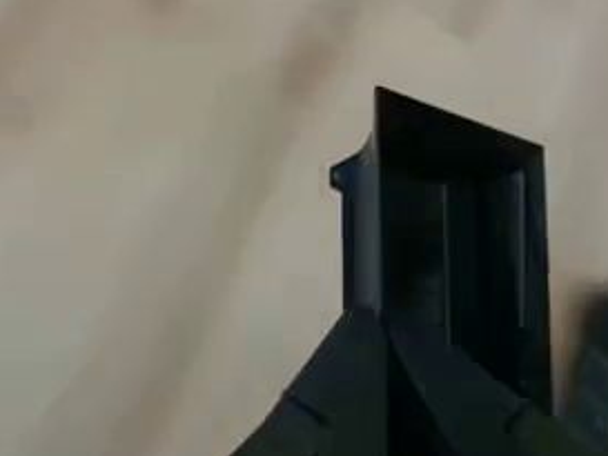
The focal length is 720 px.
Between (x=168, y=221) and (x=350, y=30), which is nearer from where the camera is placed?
(x=168, y=221)

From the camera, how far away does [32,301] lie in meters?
0.25

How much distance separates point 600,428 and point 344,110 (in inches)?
6.20

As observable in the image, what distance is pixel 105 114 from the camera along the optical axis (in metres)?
0.27

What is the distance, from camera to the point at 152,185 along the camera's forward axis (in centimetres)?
26.7

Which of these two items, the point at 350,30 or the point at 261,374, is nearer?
the point at 261,374

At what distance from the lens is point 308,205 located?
0.28m

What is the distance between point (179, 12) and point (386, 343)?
22.9 centimetres

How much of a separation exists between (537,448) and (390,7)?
270mm

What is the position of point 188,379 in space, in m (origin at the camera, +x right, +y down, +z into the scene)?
(-0.040, 0.052, 0.250)

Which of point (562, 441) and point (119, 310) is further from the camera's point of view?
point (119, 310)

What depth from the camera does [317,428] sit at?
0.228 feet

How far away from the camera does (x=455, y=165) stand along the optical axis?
133mm

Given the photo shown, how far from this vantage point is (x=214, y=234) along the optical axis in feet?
0.87

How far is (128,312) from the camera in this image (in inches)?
9.94

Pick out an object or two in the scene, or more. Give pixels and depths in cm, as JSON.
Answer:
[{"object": "plate", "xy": [446, 234], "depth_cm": 13.3}]

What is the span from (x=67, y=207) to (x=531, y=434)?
0.22 meters

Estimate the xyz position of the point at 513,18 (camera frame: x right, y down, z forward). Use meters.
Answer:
(0.094, -0.094, 0.319)
